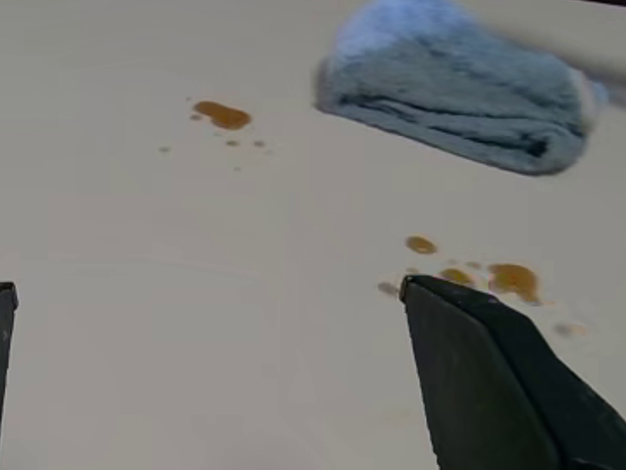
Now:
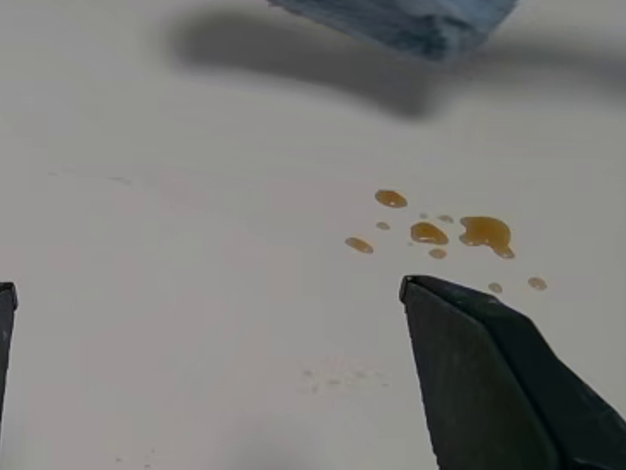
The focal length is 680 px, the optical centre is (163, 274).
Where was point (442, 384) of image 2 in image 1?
on the gripper
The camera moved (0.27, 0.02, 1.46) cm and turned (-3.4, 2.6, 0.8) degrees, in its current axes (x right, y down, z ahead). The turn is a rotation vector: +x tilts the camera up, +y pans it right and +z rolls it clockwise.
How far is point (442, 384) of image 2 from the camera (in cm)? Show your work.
Match in image 1: it moves with the camera, so can't triangulate
Depth: about 10.8 cm
